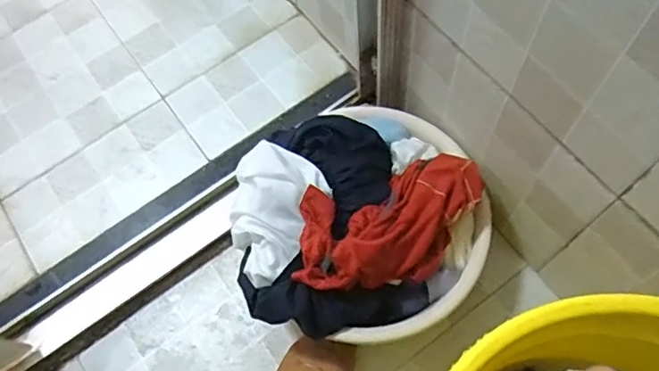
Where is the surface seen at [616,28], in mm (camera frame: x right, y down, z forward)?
(216, -119, 417)

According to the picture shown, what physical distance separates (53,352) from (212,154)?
36.2 centimetres

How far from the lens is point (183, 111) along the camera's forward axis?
0.92 metres

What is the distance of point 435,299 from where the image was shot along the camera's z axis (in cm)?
70.2

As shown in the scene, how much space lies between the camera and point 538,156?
61.1 cm

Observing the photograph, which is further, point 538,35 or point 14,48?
point 14,48

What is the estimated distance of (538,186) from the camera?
64.5cm

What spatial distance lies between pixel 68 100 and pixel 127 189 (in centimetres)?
20.1

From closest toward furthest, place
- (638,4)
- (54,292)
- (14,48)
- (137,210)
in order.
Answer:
(638,4), (54,292), (137,210), (14,48)

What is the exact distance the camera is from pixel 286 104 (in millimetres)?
905

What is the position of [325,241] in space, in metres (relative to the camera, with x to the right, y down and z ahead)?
(-0.005, 0.065, 0.642)

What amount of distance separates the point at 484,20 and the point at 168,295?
0.58 metres

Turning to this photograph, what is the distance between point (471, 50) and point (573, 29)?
0.504 ft

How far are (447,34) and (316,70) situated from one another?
1.164 feet

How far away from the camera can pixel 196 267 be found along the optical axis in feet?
2.72

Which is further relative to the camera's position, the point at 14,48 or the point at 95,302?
the point at 14,48

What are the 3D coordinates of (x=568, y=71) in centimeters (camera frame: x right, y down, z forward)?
(21.0, -10.0, 48.8)

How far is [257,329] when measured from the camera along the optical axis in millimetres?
803

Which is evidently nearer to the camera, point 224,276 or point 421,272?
point 421,272

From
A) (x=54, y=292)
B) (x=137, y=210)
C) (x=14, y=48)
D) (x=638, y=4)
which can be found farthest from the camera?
(x=14, y=48)

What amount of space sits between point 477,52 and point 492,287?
36.1 cm

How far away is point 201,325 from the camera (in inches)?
31.93

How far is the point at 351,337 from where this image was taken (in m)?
0.66
